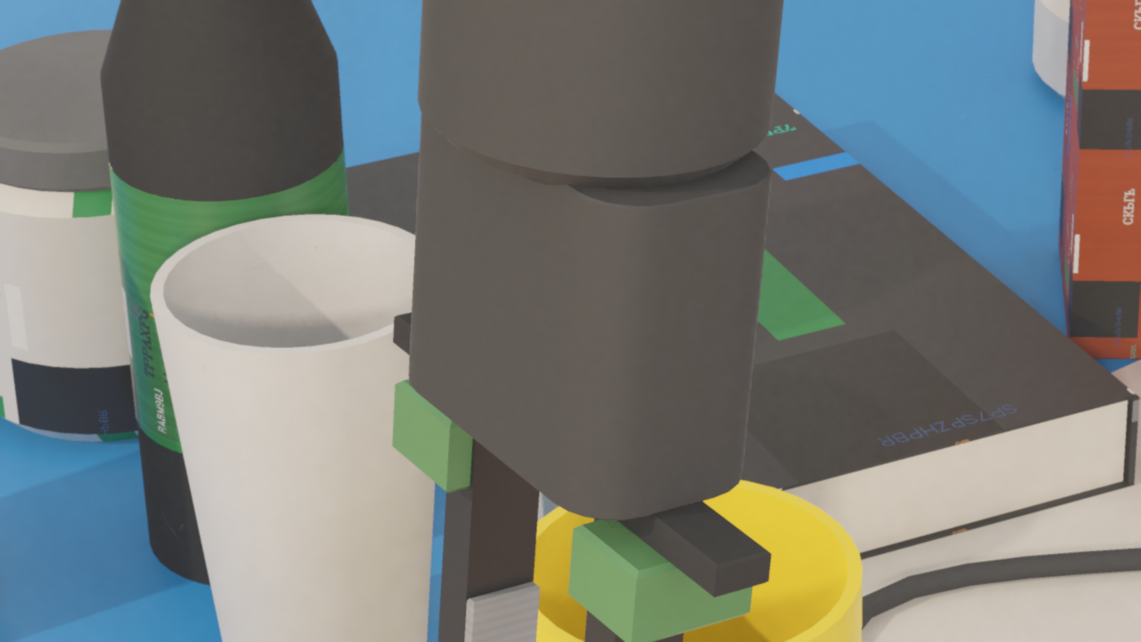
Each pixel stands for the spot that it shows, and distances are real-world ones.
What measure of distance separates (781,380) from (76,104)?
210 mm

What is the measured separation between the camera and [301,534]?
79.6 centimetres

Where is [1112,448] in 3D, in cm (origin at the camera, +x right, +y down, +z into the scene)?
(14.8, 3.5, 91.4)

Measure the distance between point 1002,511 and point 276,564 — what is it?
0.215m

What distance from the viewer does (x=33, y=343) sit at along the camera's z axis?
939mm

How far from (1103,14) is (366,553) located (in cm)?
27.2

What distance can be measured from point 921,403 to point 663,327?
39.4 centimetres

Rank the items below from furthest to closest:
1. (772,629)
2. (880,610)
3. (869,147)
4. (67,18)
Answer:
(67,18) > (869,147) > (880,610) > (772,629)

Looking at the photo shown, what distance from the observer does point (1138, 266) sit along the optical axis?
966mm

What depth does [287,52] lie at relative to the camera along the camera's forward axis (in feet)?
2.714

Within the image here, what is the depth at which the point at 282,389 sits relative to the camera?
2.533 ft

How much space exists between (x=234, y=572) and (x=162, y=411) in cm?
7.5

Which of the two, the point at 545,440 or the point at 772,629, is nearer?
the point at 545,440

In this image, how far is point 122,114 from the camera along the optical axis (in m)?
0.833

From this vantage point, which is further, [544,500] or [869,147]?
[869,147]

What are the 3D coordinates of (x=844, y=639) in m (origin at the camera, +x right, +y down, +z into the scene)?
(0.058, 0.067, 0.708)

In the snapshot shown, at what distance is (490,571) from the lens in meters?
0.590

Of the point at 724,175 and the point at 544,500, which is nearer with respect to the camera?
the point at 724,175

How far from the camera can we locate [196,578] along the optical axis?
89.1cm

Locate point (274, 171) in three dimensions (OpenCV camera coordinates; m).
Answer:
(-0.074, -0.037, 0.833)

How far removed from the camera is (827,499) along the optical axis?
880 millimetres

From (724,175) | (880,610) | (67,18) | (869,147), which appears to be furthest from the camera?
(67,18)

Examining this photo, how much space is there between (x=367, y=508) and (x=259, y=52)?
117mm
